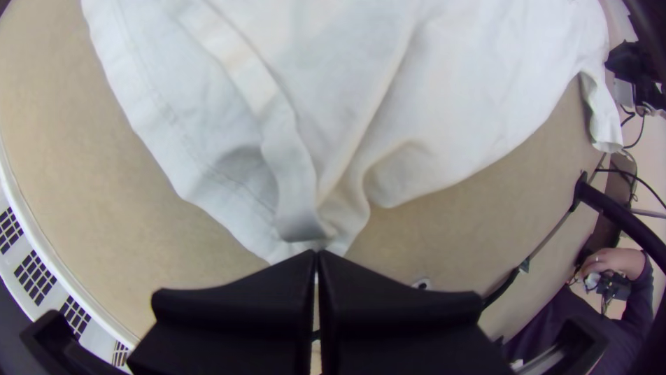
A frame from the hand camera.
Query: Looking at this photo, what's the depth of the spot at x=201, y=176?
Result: 113 mm from the camera.
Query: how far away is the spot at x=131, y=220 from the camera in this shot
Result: Approximately 118 mm.
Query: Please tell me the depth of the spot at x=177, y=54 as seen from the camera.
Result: The camera is 90 mm from the spot at x=177, y=54.
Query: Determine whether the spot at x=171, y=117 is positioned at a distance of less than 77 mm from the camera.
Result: No
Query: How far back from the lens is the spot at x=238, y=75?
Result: Close to 98 mm.
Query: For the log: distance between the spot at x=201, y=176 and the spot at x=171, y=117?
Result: About 36 mm.
